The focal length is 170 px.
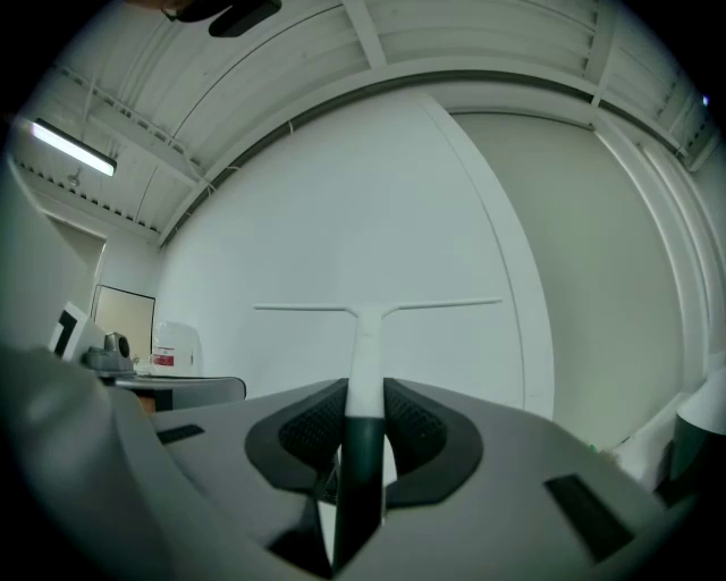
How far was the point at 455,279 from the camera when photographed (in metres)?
0.413

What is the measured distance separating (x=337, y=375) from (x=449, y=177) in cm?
72.6

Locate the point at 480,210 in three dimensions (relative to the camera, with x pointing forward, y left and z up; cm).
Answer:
(42.6, -34.4, 23.8)

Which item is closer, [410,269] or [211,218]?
[410,269]

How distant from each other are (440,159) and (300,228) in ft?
1.999

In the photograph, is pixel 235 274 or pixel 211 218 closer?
pixel 235 274

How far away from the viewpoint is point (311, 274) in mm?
573

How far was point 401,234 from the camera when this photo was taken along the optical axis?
1.622ft

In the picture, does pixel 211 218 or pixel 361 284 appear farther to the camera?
pixel 211 218

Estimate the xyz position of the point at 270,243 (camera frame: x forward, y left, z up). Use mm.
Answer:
(702, 427, 212)

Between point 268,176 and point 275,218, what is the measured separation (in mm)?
473

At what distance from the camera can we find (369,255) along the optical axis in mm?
513

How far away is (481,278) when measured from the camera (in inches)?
15.34

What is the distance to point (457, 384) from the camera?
13.95 inches

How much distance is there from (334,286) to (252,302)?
1.353 feet

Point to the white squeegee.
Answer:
(372, 310)

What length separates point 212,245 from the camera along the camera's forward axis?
981mm

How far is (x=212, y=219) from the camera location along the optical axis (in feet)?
3.705
